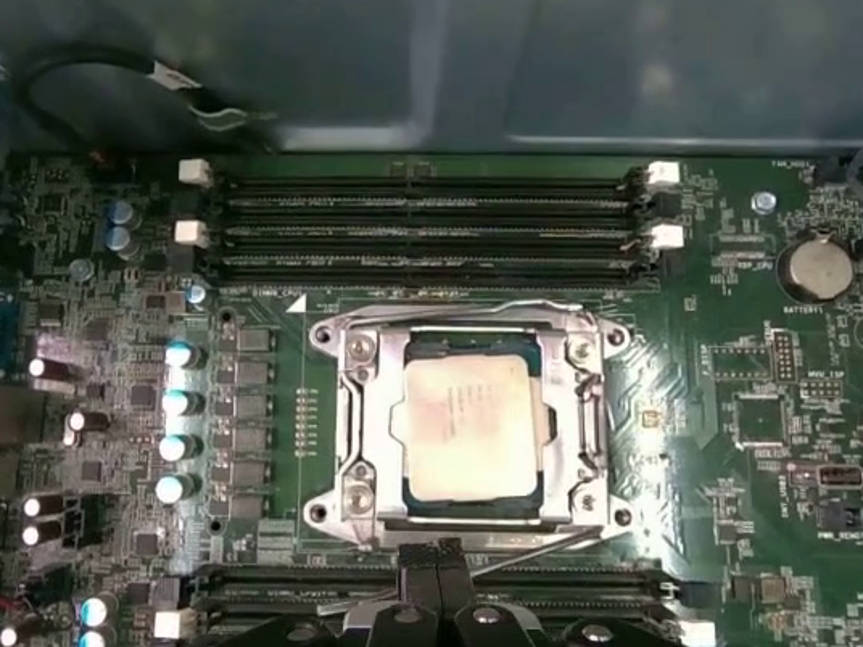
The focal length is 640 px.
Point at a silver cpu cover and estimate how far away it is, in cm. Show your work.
Location: (367, 412)
Edges: (337, 426), (606, 417)
Size in the image = sqrt((606 - 337)^2 + (426 - 417)^2) = 269 px
Actual size ≈ 8.3 cm
Depth = focal length * actual size / size in the image = 640 * 8.3 / 269 = 19.7 cm
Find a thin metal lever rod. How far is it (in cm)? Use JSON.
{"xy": [556, 546], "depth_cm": 19.3}
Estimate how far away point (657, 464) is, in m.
0.20
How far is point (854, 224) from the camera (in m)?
0.21
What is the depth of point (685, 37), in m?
0.16
